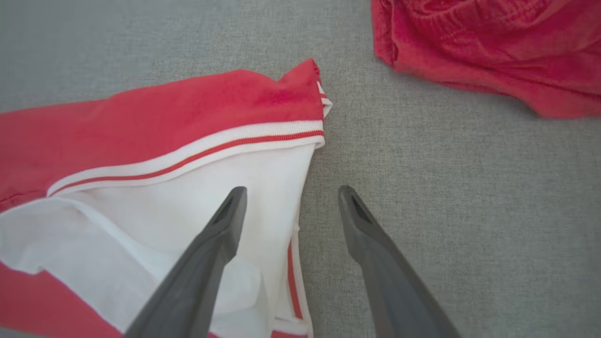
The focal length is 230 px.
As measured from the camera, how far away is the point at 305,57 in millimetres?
155

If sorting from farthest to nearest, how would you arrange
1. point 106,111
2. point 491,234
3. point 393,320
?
1. point 106,111
2. point 491,234
3. point 393,320

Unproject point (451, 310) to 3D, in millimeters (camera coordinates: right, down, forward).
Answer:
(81, 75, 119)

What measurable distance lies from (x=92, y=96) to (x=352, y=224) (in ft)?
0.687

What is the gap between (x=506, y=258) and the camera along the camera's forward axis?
0.394 ft

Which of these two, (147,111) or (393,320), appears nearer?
(393,320)

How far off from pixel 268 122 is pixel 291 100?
0.72 inches

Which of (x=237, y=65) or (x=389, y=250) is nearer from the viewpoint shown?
(x=389, y=250)

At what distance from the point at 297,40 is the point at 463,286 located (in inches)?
7.13

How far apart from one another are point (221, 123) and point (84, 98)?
12.7cm

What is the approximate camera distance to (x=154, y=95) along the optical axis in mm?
143

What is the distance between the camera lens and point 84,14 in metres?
0.204

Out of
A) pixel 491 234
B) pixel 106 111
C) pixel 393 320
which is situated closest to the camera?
pixel 393 320

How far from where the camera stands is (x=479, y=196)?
0.127 meters

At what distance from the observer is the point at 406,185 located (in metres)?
0.131

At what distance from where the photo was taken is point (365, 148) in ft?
0.450

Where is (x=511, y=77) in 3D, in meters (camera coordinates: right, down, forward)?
(0.116, -0.050, 0.121)

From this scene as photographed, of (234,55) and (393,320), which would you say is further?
(234,55)

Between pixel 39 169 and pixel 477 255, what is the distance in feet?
0.889

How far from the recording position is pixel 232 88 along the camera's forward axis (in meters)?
0.137

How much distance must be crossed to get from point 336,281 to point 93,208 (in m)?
0.144

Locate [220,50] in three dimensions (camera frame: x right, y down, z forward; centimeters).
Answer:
(-5.6, -8.5, 16.5)

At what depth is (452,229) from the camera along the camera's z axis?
12.5 centimetres
